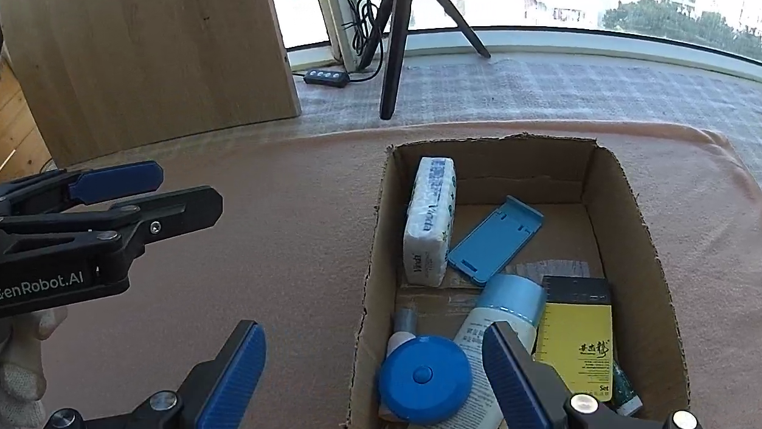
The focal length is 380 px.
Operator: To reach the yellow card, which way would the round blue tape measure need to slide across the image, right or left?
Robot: right
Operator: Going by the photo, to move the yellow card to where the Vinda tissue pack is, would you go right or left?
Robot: left
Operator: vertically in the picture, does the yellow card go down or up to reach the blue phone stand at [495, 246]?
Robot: up
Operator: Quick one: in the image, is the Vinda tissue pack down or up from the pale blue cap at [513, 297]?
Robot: up
